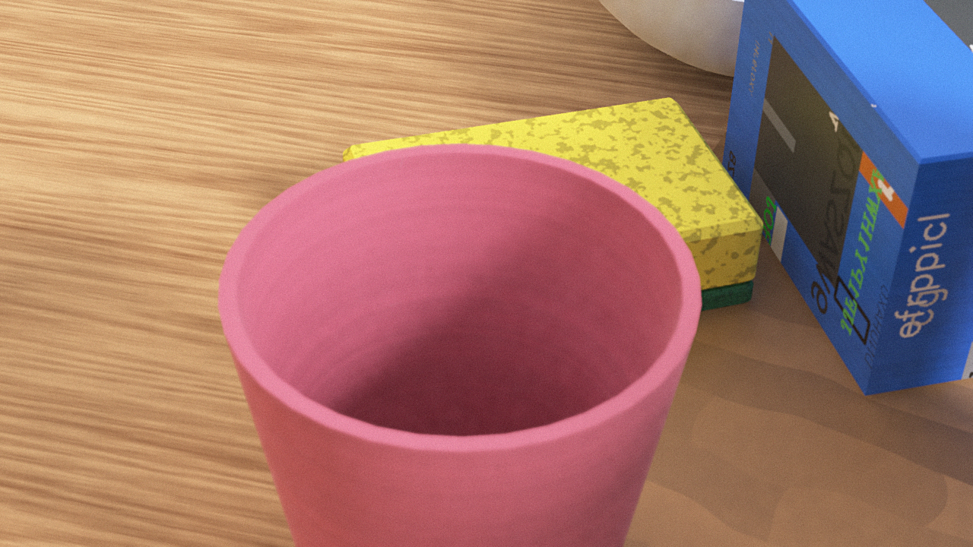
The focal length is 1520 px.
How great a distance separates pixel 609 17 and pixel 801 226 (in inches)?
5.51

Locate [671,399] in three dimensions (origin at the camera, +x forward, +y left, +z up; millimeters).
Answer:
(248, -30, -21)

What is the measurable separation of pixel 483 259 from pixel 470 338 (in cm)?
1.8

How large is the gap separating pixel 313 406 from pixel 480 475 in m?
0.03

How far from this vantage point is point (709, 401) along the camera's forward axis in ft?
1.13

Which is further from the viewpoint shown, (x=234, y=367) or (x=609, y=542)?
(x=234, y=367)

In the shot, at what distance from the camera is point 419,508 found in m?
0.23

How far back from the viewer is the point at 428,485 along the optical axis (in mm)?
226

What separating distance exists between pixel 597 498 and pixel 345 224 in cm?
7.2

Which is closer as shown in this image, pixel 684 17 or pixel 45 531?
pixel 45 531

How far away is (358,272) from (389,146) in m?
0.10

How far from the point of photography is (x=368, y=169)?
0.903ft

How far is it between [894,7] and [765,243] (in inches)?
2.74

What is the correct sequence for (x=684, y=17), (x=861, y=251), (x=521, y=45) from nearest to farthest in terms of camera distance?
(x=861, y=251) → (x=684, y=17) → (x=521, y=45)

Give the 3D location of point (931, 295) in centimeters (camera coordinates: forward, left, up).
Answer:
(33.0, -9.7, -0.5)

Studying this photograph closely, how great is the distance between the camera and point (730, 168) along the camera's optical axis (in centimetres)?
40.8

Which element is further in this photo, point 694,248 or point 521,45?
point 521,45

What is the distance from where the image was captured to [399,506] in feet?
0.76

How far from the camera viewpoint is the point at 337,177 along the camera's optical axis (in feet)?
0.89

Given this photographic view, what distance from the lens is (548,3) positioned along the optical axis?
48.9cm

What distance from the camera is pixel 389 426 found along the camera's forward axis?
0.30 meters

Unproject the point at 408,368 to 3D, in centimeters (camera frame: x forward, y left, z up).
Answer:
(30.0, 1.5, -1.9)

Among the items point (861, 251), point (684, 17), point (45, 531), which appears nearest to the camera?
point (45, 531)
